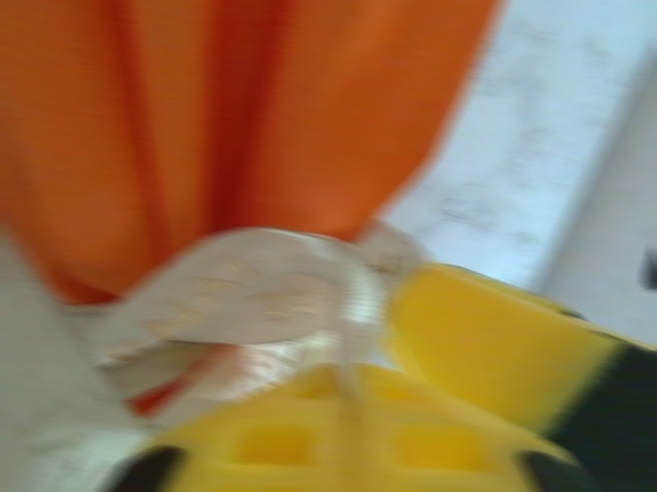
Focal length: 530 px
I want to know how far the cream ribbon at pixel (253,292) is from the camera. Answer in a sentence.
I'd say 10.2 centimetres.
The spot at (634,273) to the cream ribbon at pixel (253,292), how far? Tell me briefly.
roughly 61.1 centimetres
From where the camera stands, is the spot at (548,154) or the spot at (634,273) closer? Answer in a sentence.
I'd say the spot at (548,154).
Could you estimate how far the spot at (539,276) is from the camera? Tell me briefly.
Roughly 65.5 centimetres.
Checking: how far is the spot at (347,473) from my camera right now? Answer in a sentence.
That's 6.2 centimetres.
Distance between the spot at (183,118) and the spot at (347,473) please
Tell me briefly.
~5.6 centimetres
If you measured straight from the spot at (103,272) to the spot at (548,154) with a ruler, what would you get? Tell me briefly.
41.0 centimetres
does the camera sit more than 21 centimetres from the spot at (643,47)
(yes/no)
yes
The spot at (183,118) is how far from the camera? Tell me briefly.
8.2 centimetres, roughly.
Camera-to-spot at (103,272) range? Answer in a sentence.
The depth is 9.7 centimetres.
